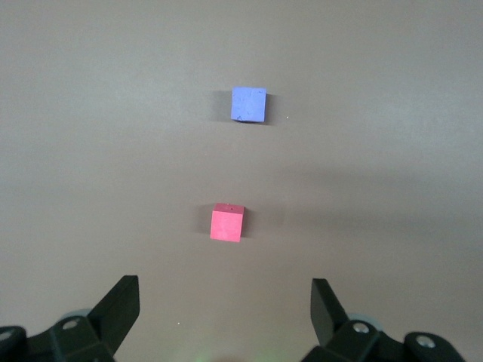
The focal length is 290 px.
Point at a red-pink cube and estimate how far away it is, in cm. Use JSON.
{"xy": [226, 223], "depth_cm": 57.9}
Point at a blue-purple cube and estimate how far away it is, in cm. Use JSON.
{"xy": [247, 104], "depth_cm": 53.4}
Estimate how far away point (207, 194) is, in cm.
62.8
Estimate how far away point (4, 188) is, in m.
0.641
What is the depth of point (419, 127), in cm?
58.9
